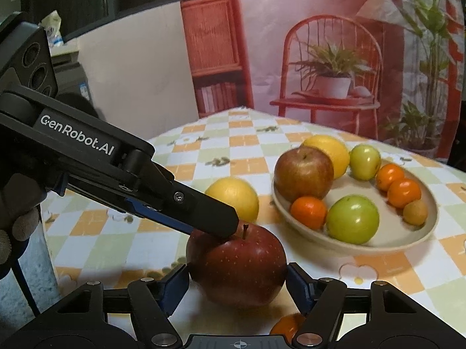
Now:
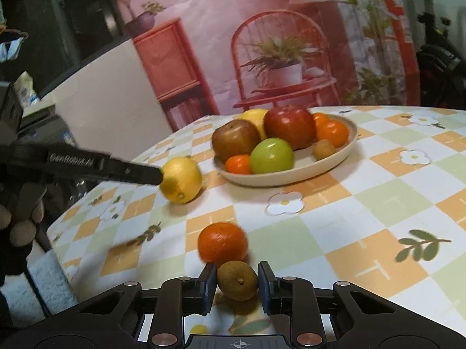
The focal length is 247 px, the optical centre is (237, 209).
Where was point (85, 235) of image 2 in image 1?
[87, 233]
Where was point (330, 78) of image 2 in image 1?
[374, 101]
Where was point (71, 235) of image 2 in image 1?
[69, 225]
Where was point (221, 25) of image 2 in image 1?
[281, 14]
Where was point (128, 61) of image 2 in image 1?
[166, 26]
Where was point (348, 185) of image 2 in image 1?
[421, 275]
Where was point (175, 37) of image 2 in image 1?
[228, 13]
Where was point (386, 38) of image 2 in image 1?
[439, 79]
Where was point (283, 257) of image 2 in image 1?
out of view
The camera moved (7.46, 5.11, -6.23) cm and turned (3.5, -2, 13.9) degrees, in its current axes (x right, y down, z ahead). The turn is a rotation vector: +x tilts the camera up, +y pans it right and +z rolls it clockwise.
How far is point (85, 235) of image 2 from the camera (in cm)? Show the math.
Match in image 1: (87, 233)
Lens distortion: too large to triangulate
Estimated depth ≈ 34.2 cm
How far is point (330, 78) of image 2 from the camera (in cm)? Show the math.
Match in image 1: (374, 101)
Lens distortion: too large to triangulate
Estimated depth ≈ 89.6 cm
